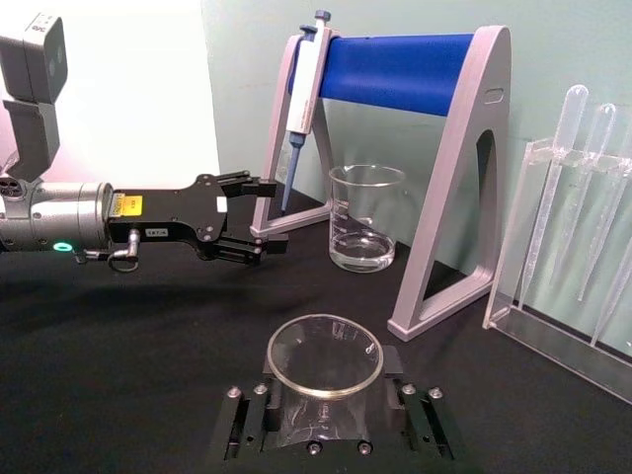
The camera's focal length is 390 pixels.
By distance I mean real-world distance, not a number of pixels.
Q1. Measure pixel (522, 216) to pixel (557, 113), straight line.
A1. 107 mm

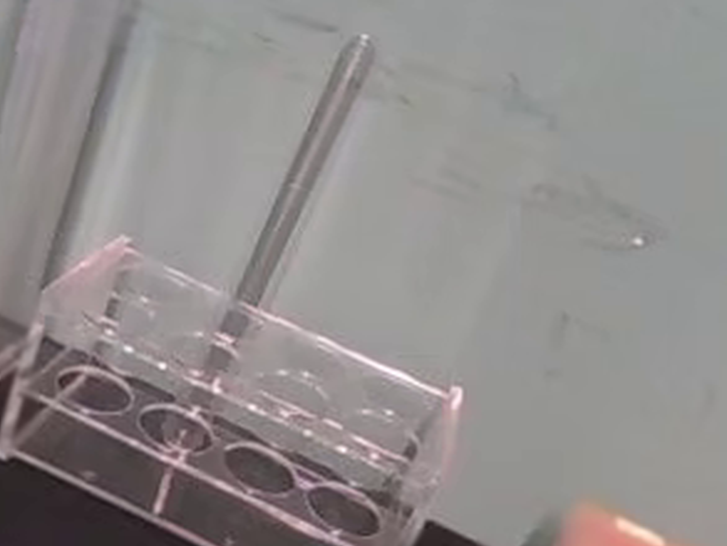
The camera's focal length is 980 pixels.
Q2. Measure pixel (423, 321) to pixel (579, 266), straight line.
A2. 65 mm

